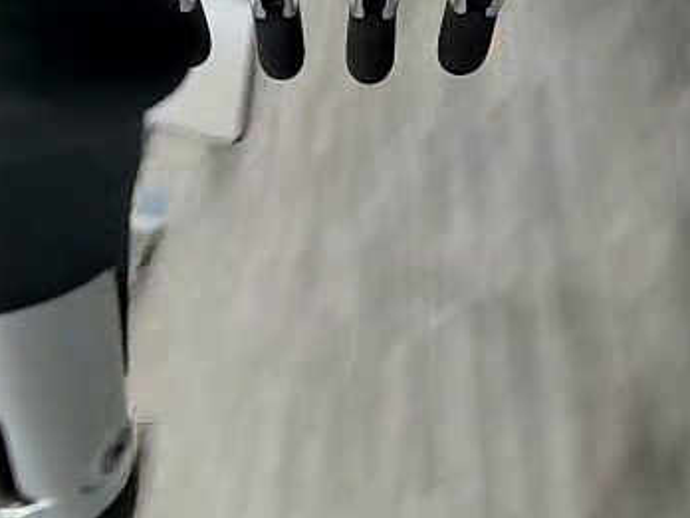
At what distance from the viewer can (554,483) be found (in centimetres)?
99.3

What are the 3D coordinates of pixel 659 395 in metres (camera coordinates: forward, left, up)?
(0.894, -0.436, -0.189)

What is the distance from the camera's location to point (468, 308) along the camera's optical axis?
4.197ft

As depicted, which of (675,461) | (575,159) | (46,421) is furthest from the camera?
(575,159)

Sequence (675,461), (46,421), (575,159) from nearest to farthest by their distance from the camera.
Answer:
(46,421) → (675,461) → (575,159)

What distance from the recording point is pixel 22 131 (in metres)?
0.049

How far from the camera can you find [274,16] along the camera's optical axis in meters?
0.173

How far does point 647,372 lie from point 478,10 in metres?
0.879

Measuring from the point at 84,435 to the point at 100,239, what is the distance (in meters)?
0.025

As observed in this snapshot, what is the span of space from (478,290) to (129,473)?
1.221 m

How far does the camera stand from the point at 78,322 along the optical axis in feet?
0.212

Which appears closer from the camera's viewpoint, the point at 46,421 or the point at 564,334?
the point at 46,421

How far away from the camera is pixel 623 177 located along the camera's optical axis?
1.035m

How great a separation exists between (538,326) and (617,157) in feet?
1.036

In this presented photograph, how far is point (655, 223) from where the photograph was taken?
0.965 m

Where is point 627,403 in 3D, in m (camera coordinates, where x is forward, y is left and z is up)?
(0.931, -0.408, -0.208)

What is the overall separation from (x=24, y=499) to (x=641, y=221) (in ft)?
3.423

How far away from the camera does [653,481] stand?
86.6 centimetres

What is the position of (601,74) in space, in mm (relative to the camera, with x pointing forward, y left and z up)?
(1127, -460, 333)

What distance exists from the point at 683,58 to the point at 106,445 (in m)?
1.112

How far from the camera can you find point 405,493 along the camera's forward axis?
1265 mm

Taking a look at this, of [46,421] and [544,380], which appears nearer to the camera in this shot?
[46,421]

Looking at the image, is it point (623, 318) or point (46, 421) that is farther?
point (623, 318)
